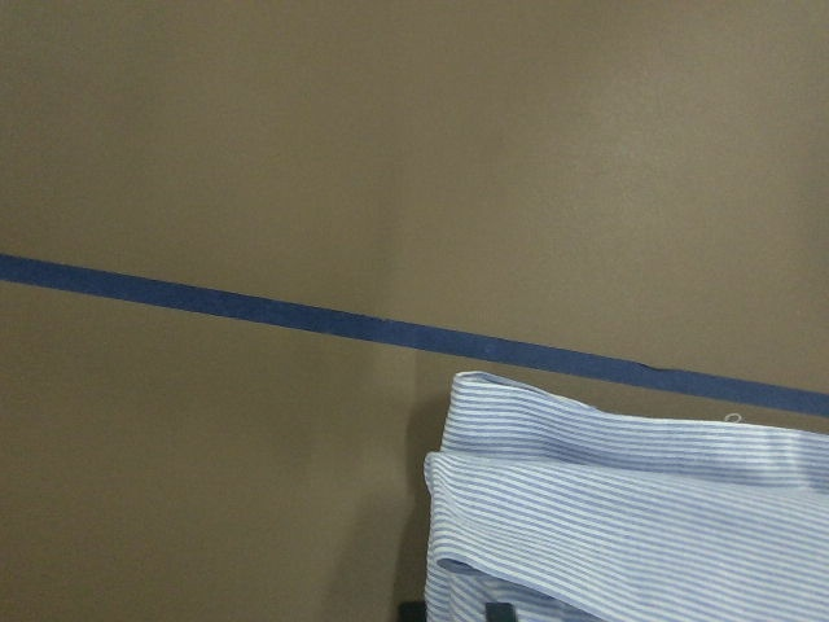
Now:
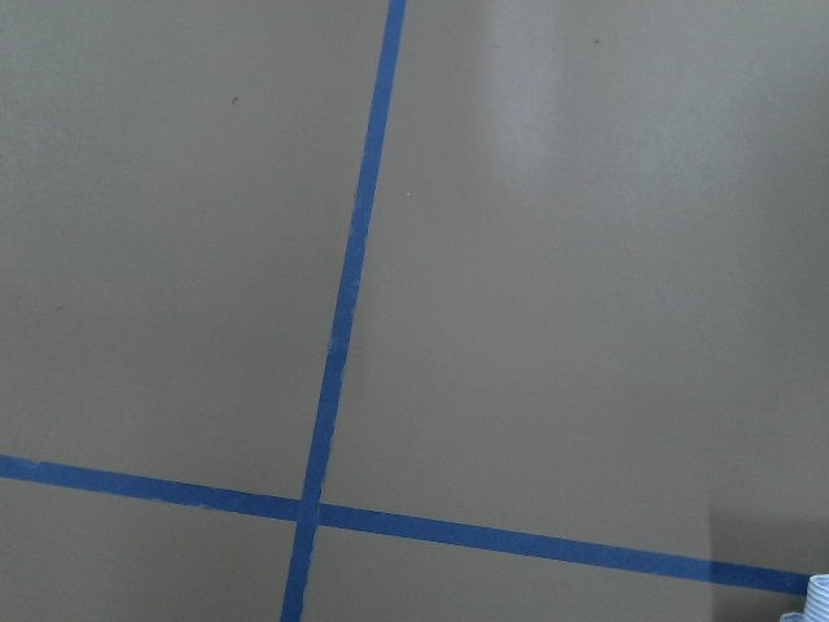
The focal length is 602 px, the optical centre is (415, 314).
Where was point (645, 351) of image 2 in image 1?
[347, 82]
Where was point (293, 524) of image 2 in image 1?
out of view
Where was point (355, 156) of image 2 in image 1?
out of view
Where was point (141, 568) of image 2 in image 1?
out of view
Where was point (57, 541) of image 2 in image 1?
out of view
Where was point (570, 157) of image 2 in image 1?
out of view
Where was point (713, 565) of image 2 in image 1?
[400, 327]
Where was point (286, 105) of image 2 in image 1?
out of view
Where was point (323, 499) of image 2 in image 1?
out of view
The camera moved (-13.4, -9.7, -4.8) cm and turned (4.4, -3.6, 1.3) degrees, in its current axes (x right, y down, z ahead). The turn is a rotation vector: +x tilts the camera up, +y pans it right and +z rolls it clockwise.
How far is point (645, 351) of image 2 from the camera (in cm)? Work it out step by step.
Same point in image 1: (347, 82)
Lens distortion: small
With the camera's turn undone = (347, 82) rotated by (-4.4, 3.6, -1.3) degrees = (382, 136)
Shift in x = 382 - 645 = -263 px
Pixels from centre = 382 - 415 = -33 px
Depth = (focal length · move right - pixels from centre · move ahead) / shift = (602 · (-13.4) - (-33) · (-4.8)) / (-263) = (-8066.8 - 158.4) / (-263) = -8225.2 / (-263) = 31.3 cm
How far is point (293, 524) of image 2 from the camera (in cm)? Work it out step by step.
Same point in image 1: out of view, so can't triangulate
Estimated depth ≈ 28.7 cm
